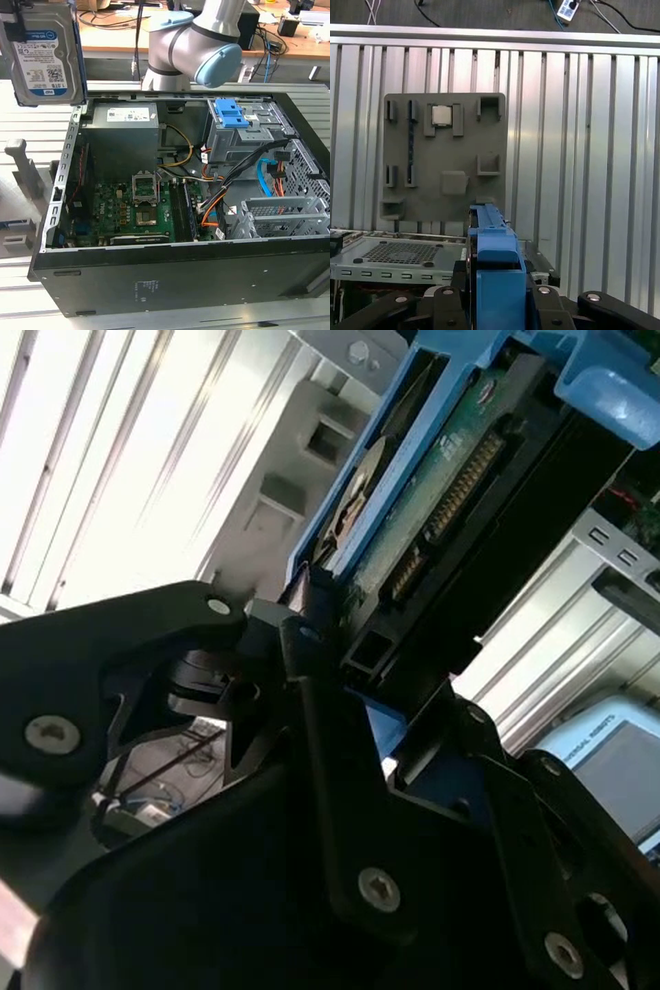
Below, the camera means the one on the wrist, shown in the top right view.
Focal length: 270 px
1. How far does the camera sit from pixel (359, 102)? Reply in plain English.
From where the picture was taken, pixel (359, 102) is about 464 mm away.
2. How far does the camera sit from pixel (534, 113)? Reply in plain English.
From where the picture was taken, pixel (534, 113) is about 476 mm away.
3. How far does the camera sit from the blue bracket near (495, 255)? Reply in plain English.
From where the picture was taken, the blue bracket near (495, 255) is about 123 mm away.
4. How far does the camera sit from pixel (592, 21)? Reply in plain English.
From where the picture was taken, pixel (592, 21) is about 1362 mm away.
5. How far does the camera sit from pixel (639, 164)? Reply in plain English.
From where the picture was taken, pixel (639, 164) is about 482 mm away.
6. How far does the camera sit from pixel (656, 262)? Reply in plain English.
From where the picture was taken, pixel (656, 262) is about 478 mm away.
